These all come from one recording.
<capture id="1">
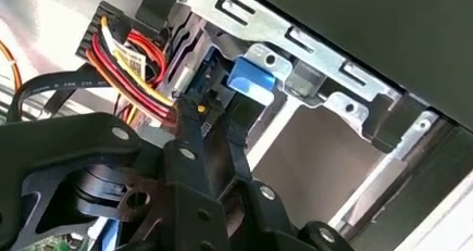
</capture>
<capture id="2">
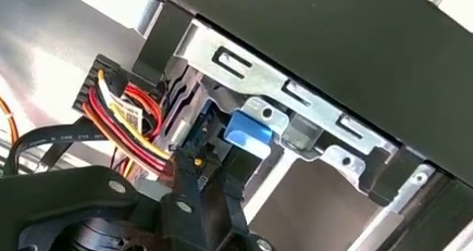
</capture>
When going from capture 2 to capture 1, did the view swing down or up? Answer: down
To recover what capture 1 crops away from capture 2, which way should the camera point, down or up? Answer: up
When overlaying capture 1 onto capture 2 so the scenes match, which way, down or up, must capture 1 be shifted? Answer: down
